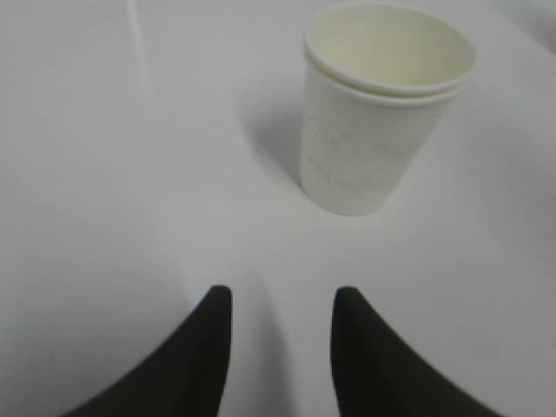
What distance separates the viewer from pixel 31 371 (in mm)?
156

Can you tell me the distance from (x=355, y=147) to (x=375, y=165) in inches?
0.58

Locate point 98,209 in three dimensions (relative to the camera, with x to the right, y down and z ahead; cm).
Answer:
(-8.7, 0.7, 20.8)

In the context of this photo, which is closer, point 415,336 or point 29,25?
point 415,336

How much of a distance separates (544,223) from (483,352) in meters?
0.09

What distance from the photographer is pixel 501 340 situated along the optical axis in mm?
180

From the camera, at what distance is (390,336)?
8.9 cm

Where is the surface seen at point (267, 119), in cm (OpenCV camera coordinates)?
(-0.7, -4.7, 26.7)

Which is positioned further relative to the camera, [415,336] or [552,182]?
[552,182]

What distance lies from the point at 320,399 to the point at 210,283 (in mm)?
64

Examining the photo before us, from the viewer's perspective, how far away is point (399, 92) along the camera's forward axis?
0.15m

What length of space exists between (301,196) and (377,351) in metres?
0.14

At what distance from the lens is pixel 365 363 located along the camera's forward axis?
3.44 inches

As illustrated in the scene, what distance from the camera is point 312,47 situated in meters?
0.16

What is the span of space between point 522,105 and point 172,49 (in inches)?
9.86

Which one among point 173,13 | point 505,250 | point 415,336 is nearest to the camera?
point 415,336

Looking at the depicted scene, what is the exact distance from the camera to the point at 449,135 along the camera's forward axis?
0.27 m

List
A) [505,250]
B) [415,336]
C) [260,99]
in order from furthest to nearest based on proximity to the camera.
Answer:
[260,99] > [505,250] > [415,336]

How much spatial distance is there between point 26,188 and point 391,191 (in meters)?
0.18

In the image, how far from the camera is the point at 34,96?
10.30 inches

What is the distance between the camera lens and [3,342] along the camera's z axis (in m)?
0.16

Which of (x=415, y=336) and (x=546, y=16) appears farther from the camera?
(x=546, y=16)

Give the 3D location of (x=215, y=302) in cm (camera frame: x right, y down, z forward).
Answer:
(-1.5, 2.6, 10.4)
